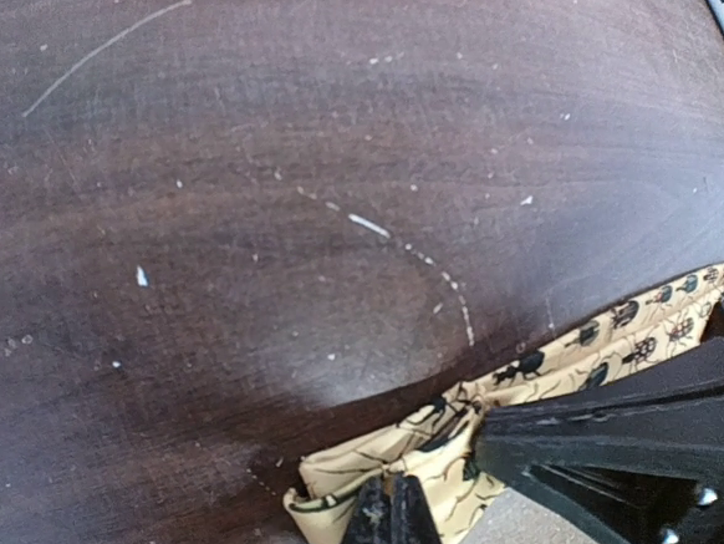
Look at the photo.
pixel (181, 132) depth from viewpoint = 9.5 cm.
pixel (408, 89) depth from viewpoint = 12.0 cm.
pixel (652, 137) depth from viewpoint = 17.8 cm.
